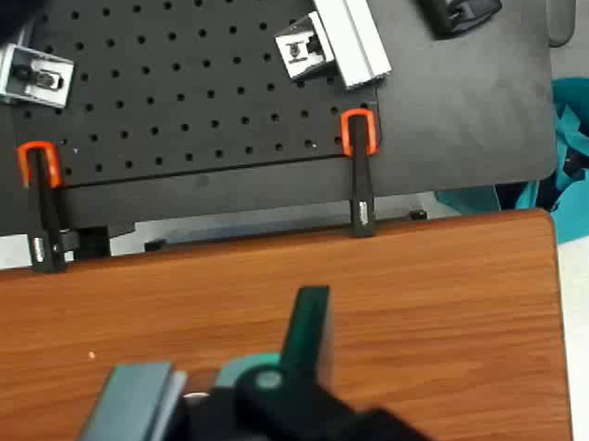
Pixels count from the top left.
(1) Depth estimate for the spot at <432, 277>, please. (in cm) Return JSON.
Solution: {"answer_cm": 57.6}
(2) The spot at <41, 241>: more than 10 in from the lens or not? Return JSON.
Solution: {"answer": true}
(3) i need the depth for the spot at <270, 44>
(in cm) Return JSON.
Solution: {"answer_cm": 58.5}
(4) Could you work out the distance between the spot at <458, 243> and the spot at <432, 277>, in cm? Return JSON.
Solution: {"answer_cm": 3.7}
